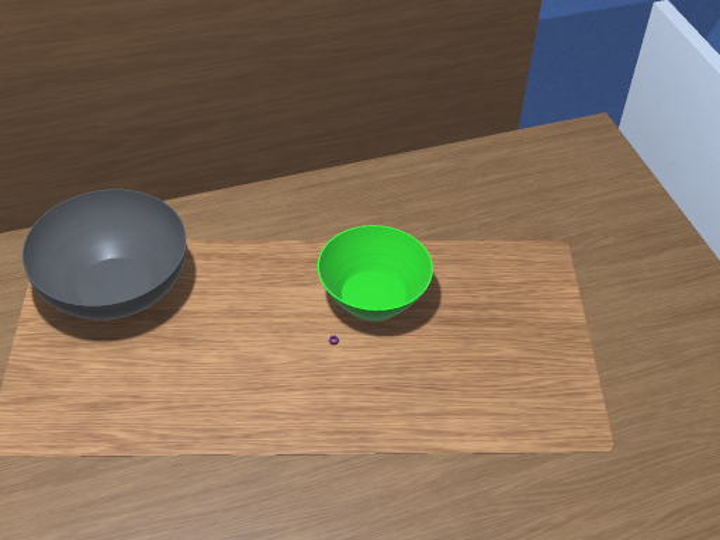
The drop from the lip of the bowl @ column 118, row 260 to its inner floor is 6.5 cm.
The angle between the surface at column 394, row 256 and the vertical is 30 degrees.
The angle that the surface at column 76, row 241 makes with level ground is 45 degrees.
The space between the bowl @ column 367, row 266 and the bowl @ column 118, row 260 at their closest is 14.3 cm.
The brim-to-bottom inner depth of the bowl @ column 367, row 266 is 4.7 cm.
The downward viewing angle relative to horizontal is 48 degrees.
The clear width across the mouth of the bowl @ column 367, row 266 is 12.2 cm.
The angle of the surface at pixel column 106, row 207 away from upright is 21 degrees.
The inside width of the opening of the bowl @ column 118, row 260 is 17.2 cm.
